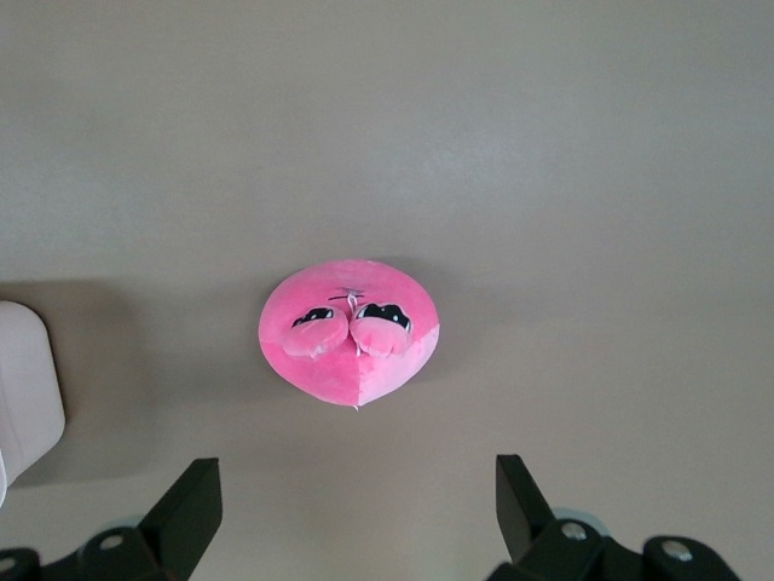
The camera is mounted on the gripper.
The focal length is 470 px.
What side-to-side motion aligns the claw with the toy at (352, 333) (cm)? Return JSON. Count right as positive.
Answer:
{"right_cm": -1.9}
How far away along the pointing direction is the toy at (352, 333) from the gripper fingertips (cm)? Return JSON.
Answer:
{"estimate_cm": 24.0}
